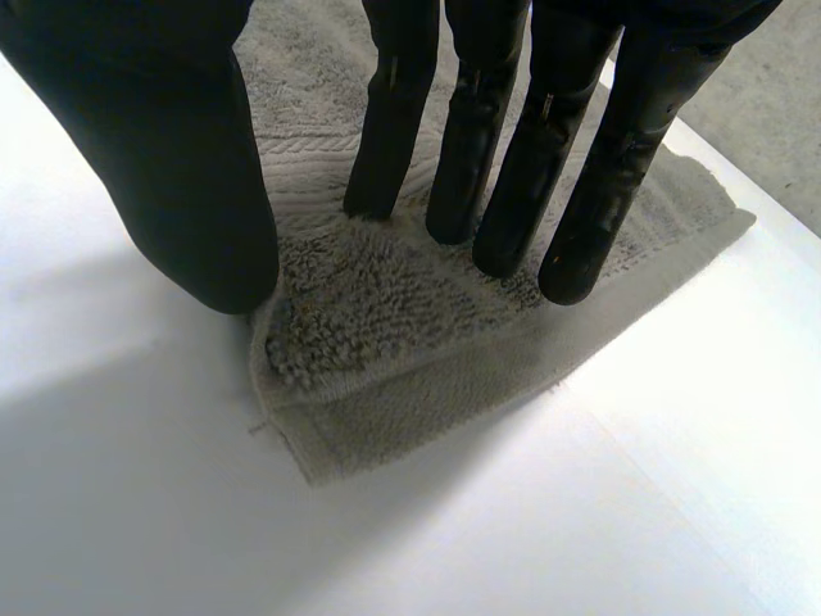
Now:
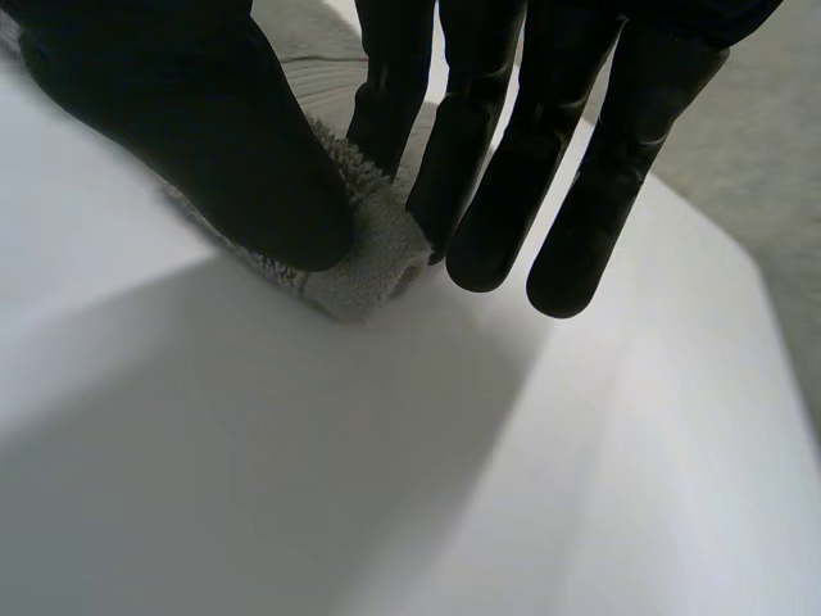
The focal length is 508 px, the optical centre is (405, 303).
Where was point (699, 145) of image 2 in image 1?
out of view
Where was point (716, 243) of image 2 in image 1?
out of view
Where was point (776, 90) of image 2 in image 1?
out of view
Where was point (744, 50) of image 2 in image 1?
out of view
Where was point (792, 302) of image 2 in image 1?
out of view
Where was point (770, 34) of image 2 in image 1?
out of view
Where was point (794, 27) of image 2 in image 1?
out of view
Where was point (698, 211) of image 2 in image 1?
out of view
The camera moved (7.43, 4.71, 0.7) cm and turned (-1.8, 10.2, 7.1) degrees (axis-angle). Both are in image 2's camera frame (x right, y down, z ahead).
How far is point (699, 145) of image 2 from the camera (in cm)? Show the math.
In image 1: out of view, so can't triangulate
Depth ≈ 55.5 cm
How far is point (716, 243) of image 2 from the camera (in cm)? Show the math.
In image 1: out of view, so can't triangulate
Depth ≈ 49.5 cm
